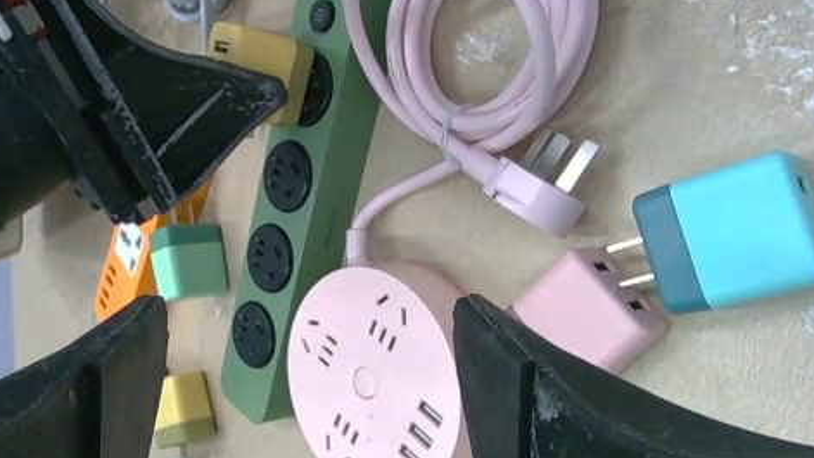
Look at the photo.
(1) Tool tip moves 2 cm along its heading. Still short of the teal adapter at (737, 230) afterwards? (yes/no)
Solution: Yes.
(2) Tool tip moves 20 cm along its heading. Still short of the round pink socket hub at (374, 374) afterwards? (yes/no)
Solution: No.
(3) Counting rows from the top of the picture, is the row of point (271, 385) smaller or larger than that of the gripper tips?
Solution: Larger.
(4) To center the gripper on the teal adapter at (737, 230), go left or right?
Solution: right
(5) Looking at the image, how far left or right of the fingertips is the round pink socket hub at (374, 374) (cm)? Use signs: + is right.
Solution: 2.8
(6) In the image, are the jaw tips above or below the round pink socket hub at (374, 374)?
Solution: Above.
